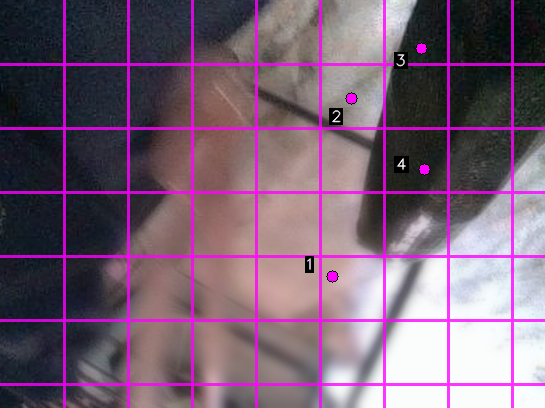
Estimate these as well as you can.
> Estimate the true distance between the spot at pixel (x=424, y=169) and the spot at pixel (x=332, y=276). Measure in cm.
about 115.1 centimetres
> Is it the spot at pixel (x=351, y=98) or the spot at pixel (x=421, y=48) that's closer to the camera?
the spot at pixel (x=421, y=48)
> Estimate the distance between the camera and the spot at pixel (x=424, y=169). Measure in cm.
about 7.4 centimetres
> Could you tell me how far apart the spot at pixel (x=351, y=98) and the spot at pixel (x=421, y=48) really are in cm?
about 85.6 centimetres
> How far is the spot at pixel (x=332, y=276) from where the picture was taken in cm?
about 120.9 centimetres
